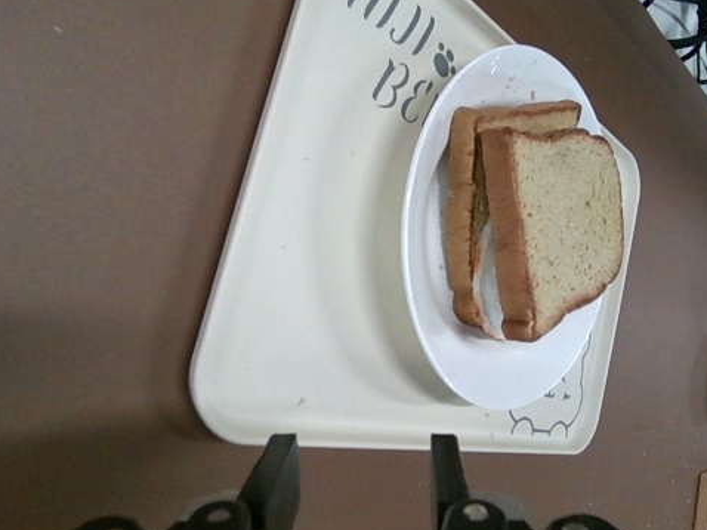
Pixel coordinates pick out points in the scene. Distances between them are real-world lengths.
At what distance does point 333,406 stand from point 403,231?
97 millimetres

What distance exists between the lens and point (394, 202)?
1.038 feet

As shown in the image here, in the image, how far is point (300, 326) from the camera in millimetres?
282

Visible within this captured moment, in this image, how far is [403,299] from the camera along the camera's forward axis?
12.92 inches

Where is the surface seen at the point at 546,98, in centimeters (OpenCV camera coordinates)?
(13.1, -11.3, 37.6)

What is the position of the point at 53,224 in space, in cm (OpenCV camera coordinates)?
(-10.5, -1.4, 21.0)

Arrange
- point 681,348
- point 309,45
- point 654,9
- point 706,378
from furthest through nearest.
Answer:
point 706,378 → point 681,348 → point 654,9 → point 309,45

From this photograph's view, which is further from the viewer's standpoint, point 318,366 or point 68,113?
point 318,366

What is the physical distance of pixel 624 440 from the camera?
0.553 meters

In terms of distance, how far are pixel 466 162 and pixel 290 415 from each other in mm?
162

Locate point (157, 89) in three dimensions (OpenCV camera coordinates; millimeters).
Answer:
(-76, -69, 229)

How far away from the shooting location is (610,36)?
47.0cm

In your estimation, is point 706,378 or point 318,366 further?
point 706,378

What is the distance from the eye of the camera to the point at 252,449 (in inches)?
10.68

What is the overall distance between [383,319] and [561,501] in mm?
280

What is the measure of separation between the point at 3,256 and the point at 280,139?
119 mm

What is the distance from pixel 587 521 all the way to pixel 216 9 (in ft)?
0.753

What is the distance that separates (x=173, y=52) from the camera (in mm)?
231

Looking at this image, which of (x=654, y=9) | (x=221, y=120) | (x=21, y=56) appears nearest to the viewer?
(x=21, y=56)

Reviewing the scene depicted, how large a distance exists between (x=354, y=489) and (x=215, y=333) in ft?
0.419

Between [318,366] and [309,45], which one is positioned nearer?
[309,45]

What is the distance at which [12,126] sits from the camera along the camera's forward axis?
0.652ft

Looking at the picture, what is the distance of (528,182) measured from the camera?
313 mm
